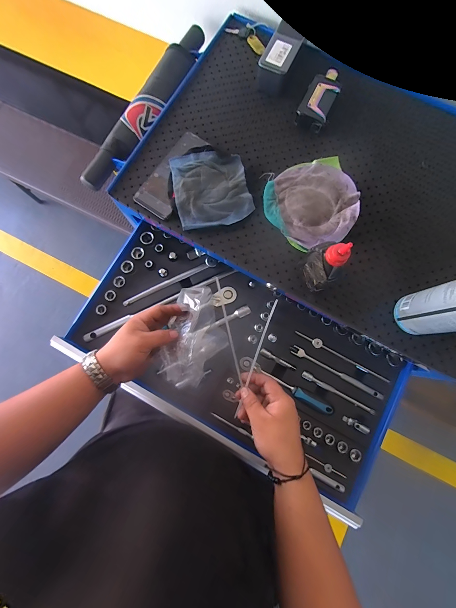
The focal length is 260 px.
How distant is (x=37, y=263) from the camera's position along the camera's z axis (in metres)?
1.534

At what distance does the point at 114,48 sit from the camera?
111.1cm

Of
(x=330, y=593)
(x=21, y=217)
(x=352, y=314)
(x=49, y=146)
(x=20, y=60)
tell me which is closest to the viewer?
(x=330, y=593)

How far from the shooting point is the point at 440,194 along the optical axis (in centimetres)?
46.0

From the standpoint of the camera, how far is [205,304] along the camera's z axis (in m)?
0.435

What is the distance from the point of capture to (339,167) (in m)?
0.457

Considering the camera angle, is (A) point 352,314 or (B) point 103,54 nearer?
(A) point 352,314

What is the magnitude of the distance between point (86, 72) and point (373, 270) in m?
1.570

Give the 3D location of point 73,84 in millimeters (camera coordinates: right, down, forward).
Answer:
(-775, -1101, 1296)

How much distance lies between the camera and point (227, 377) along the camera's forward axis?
0.476m

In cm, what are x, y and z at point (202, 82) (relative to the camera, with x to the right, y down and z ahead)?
(-4.9, -42.8, 49.7)

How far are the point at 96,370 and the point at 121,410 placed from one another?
9.07 inches

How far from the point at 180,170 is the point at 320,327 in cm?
38.6

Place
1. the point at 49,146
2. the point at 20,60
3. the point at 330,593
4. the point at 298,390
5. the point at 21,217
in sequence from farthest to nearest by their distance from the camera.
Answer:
the point at 21,217 → the point at 20,60 → the point at 49,146 → the point at 298,390 → the point at 330,593

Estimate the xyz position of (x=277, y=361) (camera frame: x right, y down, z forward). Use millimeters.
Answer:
(93, 109, 491)

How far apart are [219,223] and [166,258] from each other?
5.53 inches

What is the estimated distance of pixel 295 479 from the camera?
32.7 centimetres

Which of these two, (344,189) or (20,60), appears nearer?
(344,189)

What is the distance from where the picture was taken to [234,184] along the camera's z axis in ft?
1.487

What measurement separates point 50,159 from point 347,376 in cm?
135.9

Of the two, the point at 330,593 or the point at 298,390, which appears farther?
the point at 298,390

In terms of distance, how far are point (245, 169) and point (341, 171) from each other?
6.68 inches

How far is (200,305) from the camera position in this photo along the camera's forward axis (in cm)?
42.8
